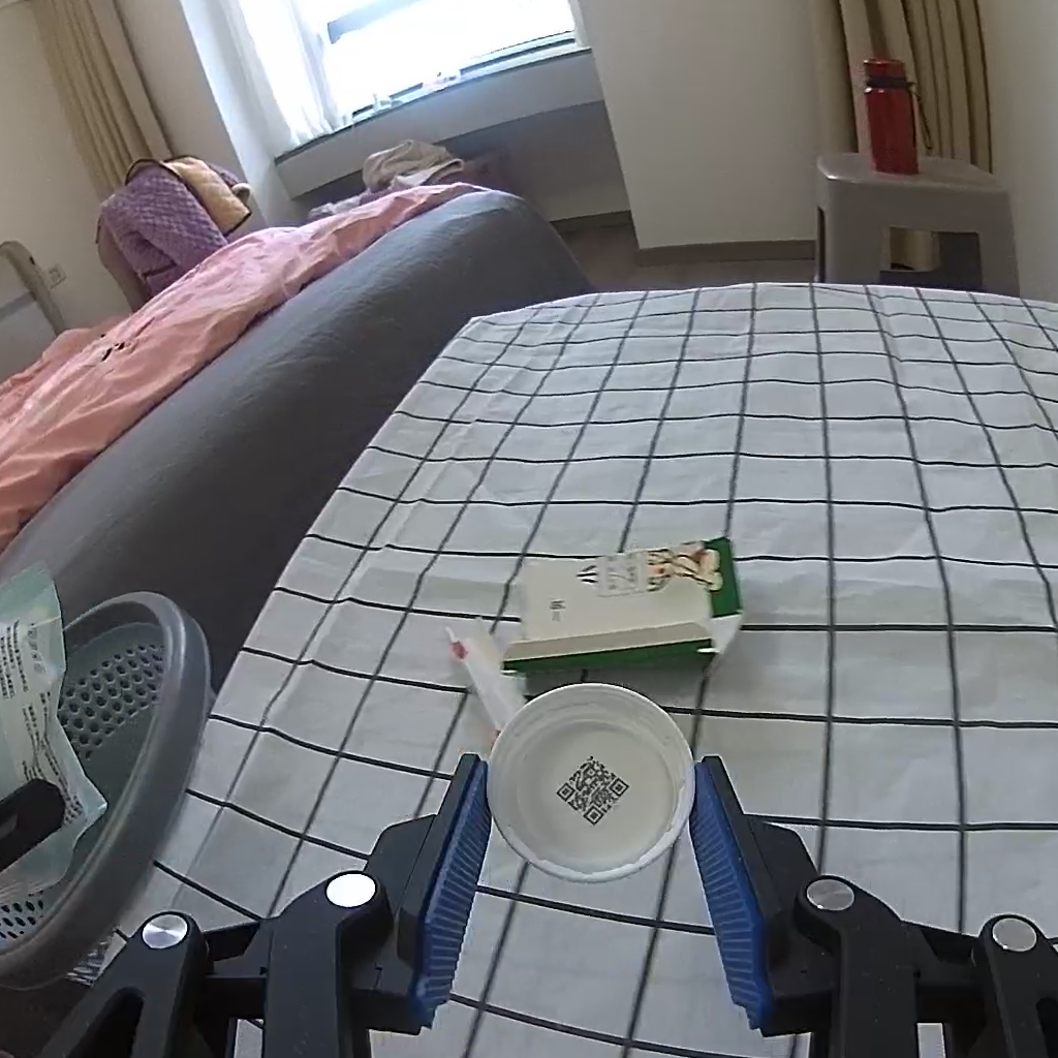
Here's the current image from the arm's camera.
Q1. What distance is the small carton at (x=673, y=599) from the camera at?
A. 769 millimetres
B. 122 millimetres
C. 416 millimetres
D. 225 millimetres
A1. D

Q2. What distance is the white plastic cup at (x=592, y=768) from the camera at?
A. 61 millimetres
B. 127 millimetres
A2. B

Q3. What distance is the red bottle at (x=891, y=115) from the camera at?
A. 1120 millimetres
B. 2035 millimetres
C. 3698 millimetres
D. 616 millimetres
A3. D

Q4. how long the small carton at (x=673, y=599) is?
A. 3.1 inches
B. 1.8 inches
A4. A

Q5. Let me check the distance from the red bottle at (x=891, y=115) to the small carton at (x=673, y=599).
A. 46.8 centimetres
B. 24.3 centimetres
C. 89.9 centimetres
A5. C

